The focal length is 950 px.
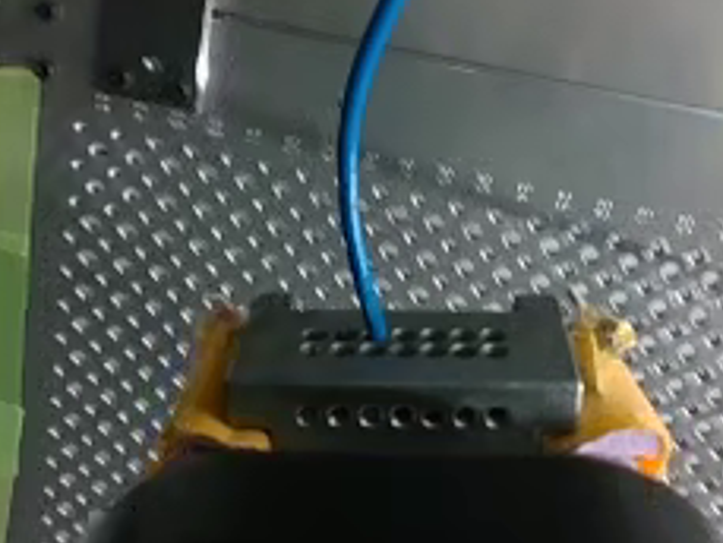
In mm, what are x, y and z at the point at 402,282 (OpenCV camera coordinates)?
(22, 6, 516)

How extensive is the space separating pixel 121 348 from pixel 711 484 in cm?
34.5

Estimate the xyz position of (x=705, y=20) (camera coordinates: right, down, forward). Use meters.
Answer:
(0.163, -0.119, 0.450)

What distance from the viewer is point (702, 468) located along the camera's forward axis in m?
0.511

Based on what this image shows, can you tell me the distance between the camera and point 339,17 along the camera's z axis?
48.5 centimetres

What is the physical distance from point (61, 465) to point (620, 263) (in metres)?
0.359

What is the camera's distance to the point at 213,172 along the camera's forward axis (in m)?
0.521

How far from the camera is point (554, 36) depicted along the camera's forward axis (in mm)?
466

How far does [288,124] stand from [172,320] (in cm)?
13.5

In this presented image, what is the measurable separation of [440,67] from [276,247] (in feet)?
0.434

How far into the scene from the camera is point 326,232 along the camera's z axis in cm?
51.7

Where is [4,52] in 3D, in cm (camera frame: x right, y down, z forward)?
(-18.0, -11.1, 49.8)

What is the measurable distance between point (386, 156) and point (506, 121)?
65mm

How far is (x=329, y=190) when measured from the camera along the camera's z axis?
0.511 m

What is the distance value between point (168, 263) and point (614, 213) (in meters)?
0.246

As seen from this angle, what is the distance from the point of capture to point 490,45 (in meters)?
0.473

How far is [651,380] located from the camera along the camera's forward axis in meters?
0.503

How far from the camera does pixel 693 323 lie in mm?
490
